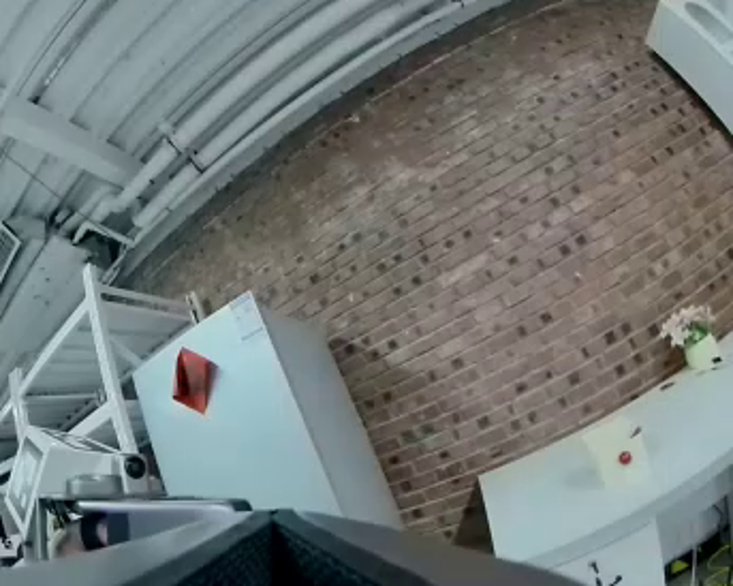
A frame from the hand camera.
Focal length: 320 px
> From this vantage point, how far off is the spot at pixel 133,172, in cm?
141 cm
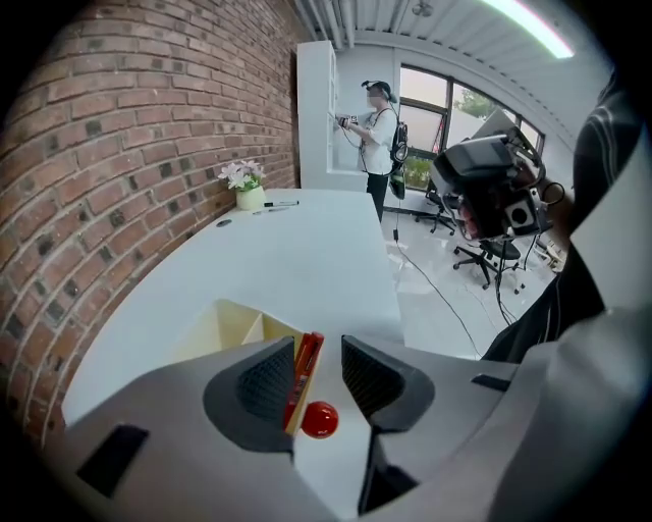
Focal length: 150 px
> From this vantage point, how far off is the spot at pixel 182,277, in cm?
28 cm
